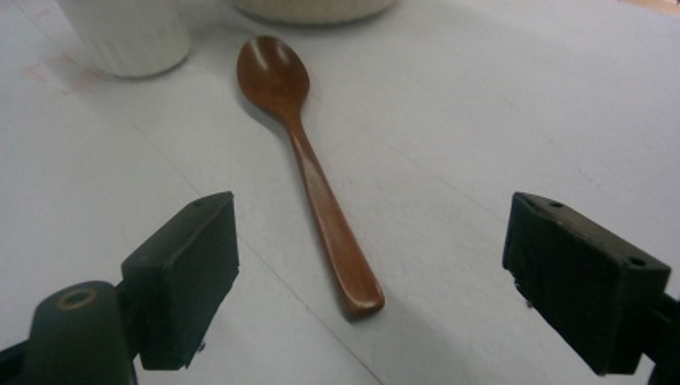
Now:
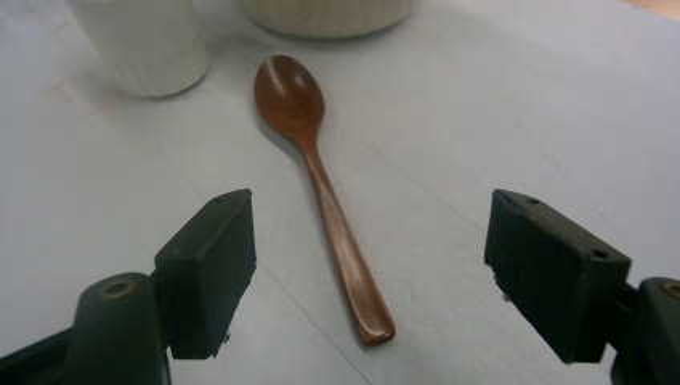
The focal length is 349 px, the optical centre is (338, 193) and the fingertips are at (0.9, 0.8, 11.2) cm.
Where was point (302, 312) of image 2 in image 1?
[283, 284]
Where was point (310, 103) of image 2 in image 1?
[294, 80]
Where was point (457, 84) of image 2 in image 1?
[445, 66]
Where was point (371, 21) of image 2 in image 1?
[357, 5]
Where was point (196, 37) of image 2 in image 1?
[177, 16]
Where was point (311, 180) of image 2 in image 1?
[295, 154]
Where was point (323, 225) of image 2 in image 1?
[307, 198]
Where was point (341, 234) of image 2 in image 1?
[326, 208]
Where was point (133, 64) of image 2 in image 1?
[111, 40]
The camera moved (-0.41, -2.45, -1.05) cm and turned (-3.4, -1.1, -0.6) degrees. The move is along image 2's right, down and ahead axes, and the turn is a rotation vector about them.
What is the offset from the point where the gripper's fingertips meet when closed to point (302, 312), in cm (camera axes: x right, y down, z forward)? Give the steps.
Match in image 1: (283, 284)
Lens distortion: small
Without the rotation = (283, 284) rotated by (3.4, 1.1, 0.6) degrees = (290, 261)
Disparity in y = 261 - 312 = -51 px
Pixels from centre = 261 - 193 = 68 px
Depth = (focal length × move down - pixels from centre × move ahead) / disparity = (349 × (-2.45) - 68 × (-1.05)) / (-51) = (-855.05 - (-71.4)) / (-51) = -783.65 / (-51) = 15.4 cm
Right of the camera = (x - centre x) × depth / focal length = (302 - 338) × 15.4 / 349 = -1.6 cm
Down from the camera = (y - centre y) × depth / focal length = (312 - 193) × 15.4 / 349 = 5.3 cm
From the fingertips = (right, down, depth) - fingertips = (-1.6, 5.3, 15.4) - (0.9, 0.8, 11.2) = (-2.5, 4.5, 4.2) cm
Between the fingers? no
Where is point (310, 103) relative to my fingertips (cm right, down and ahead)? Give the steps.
Match in image 1: (294, 80)
Lens distortion: small
Without the rotation = (294, 80) rotated by (3.4, 1.1, 0.6) degrees = (301, 56)
Disparity in y = 56 - 103 = -47 px
Pixels from centre = 56 - 193 = -137 px
Depth = (focal length × move down - pixels from centre × move ahead) / disparity = (349 × (-2.45) - (-137) × (-1.05)) / (-47) = (-855.05 - 143.85) / (-47) = -998.9 / (-47) = 21.3 cm
Right of the camera = (x - centre x) × depth / focal length = (310 - 338) × 21.3 / 349 = -1.7 cm
Down from the camera = (y - centre y) × depth / focal length = (103 - 193) × 21.3 / 349 = -5.5 cm
From the fingertips = (right, down, depth) - fingertips = (-1.7, -5.5, 21.3) - (0.9, 0.8, 11.2) = (-2.6, -6.3, 10.1) cm
Between the fingers? no
